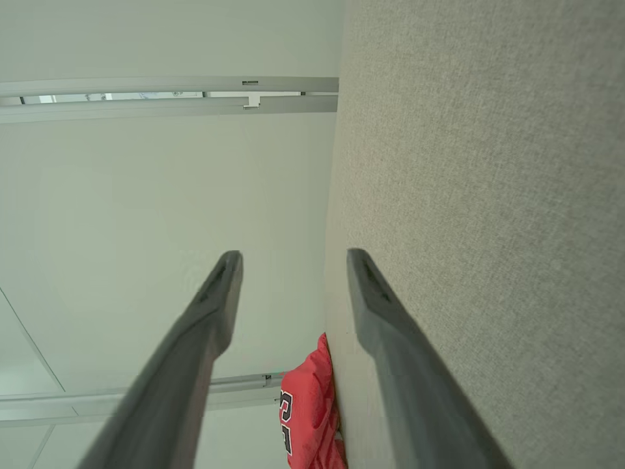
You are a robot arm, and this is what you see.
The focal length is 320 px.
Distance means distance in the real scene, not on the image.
[request] Give me the direct distance from the point at (486, 115) to the point at (510, 400). No need to be exact.
[reply] 15 cm
[request] Any idea how far the point at (523, 242) is from the point at (548, 178)? No need to be exact.
[reply] 3 cm
[request] Report the depth value at the point at (523, 242). No need to be exact.
[reply] 16 cm
[request] Where along the depth axis is the point at (486, 115), counting from the camera? No need to be exact.
[reply] 17 cm
[request] Is the point at (79, 286) located more distant from the camera compared to the point at (357, 185)? Answer yes or no.
[reply] yes
[request] What depth does the camera see the point at (51, 417) at? No need to be exact.
[reply] 110 cm
[request] Is the point at (510, 400) less than 30 cm from the camera? Answer yes or no.
[reply] yes
